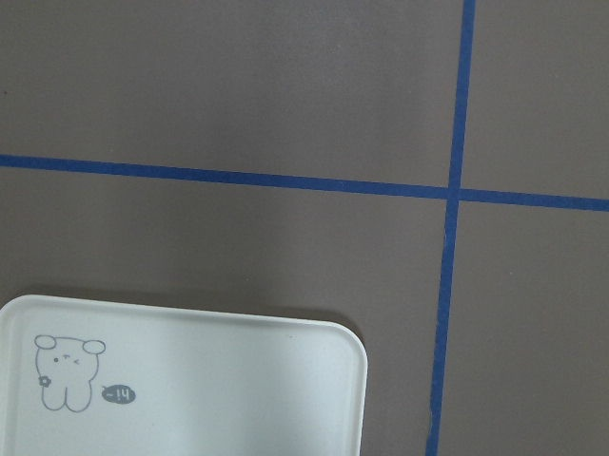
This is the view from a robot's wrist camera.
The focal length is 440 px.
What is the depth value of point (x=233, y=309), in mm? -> around 373 millimetres
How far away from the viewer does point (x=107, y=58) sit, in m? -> around 0.368 metres
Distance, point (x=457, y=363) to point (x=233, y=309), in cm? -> around 19.6 centimetres
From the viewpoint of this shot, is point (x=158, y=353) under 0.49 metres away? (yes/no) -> yes
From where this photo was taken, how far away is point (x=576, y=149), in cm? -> around 36.9 centimetres
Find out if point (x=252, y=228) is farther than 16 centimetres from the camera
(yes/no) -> yes
